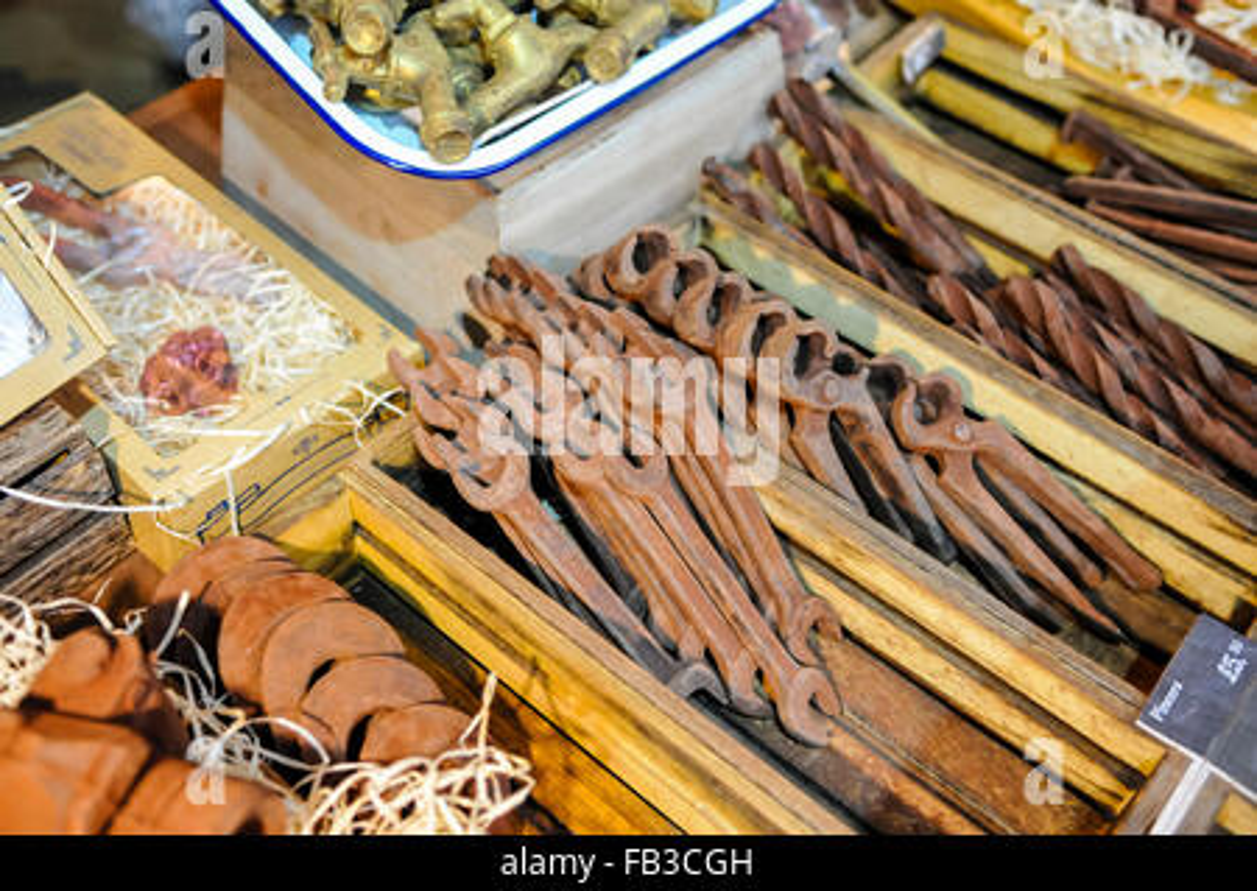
viewer distance to the chocolate shaped like a spanner at (688, 465) ... 65 cm
the chocolate shaped like a spanner at (688, 465) length ... 19 cm
